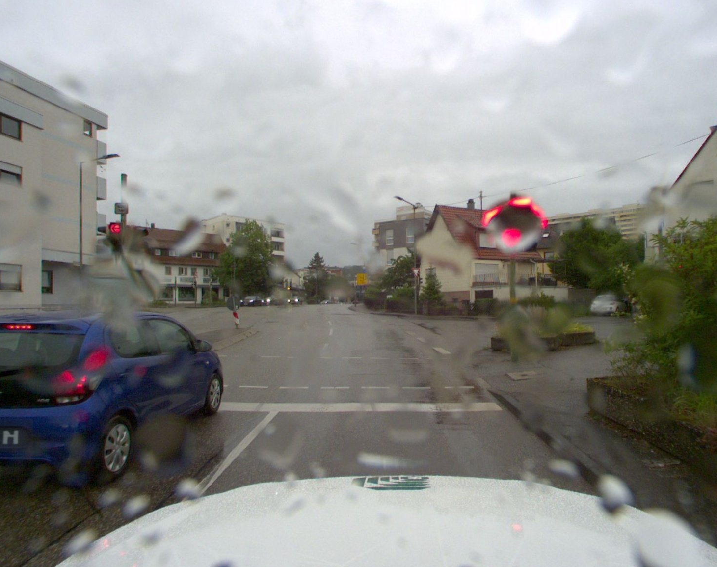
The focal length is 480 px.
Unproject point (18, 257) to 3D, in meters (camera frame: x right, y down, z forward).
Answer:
(-19.86, -1.48, 29.25)

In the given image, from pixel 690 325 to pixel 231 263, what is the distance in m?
77.4

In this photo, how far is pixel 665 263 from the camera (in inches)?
155

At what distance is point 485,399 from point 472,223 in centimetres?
3355

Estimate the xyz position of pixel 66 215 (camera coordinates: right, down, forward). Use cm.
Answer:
(-2034, -470, 3482)

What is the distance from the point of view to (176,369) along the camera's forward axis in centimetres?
532

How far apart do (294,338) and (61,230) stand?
26.1 m

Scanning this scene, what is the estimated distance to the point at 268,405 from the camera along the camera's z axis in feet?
22.3

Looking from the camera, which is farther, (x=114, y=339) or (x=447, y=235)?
(x=447, y=235)

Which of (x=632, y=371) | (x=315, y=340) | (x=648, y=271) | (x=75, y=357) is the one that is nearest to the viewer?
(x=75, y=357)

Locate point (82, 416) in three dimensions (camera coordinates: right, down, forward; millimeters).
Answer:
(-2170, 1042, 3880)

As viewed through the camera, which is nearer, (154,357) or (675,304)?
(675,304)

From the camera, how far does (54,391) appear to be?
387 cm

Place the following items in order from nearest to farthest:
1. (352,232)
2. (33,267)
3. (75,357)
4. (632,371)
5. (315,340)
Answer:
(75,357) → (632,371) → (315,340) → (33,267) → (352,232)

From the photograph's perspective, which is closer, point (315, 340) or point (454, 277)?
point (315, 340)

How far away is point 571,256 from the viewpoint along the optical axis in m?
43.1

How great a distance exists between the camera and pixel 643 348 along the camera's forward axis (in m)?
4.52

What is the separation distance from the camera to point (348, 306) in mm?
67255

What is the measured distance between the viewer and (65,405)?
3920 mm

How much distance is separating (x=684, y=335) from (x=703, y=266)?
0.66 meters

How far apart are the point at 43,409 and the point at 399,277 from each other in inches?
1727

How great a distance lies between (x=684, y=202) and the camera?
26358 millimetres

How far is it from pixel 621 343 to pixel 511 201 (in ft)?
16.7
